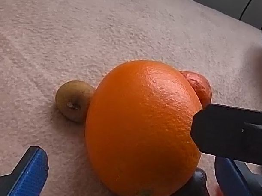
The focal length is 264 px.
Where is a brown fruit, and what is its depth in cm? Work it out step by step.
Location: (74, 101)
Endpoints: (66, 119), (78, 80)
Size in the image = sqrt((78 - 66)^2 + (119 - 80)^2) = 41 px
Actual size: about 2.4 cm
Distance = focal length * actual size / size in the image = 264 * 2.4 / 41 = 15.5 cm
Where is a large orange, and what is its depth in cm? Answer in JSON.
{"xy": [141, 128], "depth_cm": 11.0}
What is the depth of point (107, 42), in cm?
21.9
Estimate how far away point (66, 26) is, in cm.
21.0
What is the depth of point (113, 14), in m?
0.245
